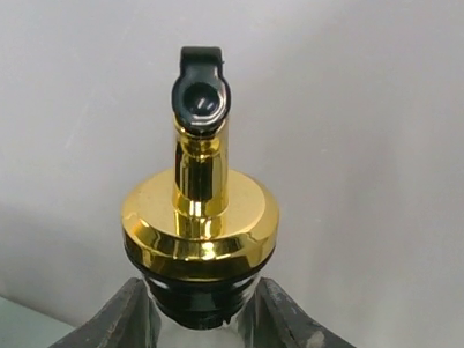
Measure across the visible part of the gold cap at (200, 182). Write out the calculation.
True size ≈ 4.6 cm
Endpoints: (200, 47), (200, 281)
Apparent size = 281 - 47 = 234 px
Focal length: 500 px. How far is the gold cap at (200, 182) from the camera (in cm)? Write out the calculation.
Distance = focal length × true size / apparent size = 500 × 4.6 / 234 = 9.8 cm
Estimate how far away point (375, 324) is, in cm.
43.8
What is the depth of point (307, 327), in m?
0.103
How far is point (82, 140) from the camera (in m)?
0.440
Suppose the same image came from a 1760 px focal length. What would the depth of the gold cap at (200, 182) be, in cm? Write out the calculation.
Distance = focal length × true size / apparent size = 1760 × 4.6 / 234 = 34.6 cm
